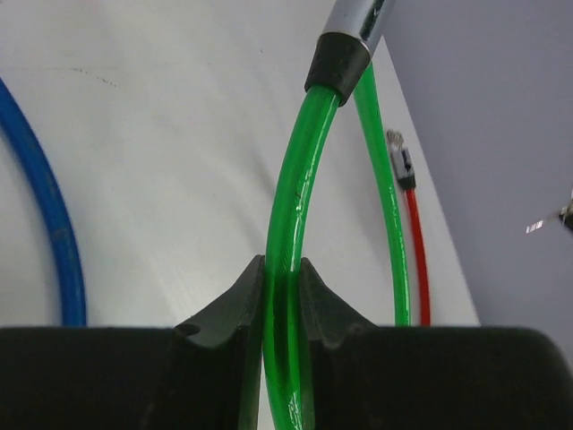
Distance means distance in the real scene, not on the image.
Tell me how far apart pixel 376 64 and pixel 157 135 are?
16.63 inches

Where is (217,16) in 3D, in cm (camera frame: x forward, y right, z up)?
(30.5, -6.3, 18.0)

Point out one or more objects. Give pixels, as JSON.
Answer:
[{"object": "green cable lock", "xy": [301, 179]}]

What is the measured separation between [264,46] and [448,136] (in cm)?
42.5

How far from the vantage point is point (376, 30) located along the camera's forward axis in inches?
4.73

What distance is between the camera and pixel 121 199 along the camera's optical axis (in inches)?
8.49

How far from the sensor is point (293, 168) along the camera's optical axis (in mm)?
120

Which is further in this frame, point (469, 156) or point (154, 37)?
point (469, 156)

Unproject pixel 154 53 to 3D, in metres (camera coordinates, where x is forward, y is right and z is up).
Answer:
(0.252, -0.098, 0.122)

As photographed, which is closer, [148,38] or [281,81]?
[148,38]

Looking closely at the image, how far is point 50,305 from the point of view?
178mm

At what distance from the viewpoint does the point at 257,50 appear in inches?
13.24

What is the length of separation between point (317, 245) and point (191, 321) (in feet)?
0.888

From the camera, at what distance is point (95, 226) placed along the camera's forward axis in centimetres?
20.2

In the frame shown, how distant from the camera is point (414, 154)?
585 mm

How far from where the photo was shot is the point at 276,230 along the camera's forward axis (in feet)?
0.399

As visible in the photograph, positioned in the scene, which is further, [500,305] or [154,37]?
[500,305]

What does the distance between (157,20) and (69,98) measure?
0.330ft
